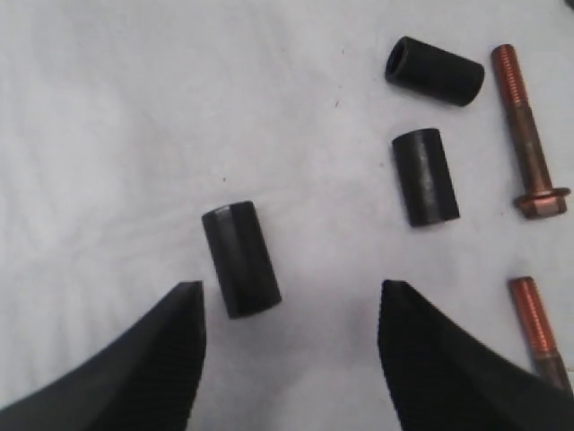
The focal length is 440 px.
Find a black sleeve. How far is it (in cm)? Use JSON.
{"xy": [239, 259], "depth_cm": 13.2}
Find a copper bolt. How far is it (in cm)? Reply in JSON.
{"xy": [527, 131], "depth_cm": 17.1}
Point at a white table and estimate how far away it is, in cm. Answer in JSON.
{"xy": [117, 117], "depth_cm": 14.2}
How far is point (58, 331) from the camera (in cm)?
12.8
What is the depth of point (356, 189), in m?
0.16
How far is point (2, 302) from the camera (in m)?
0.13
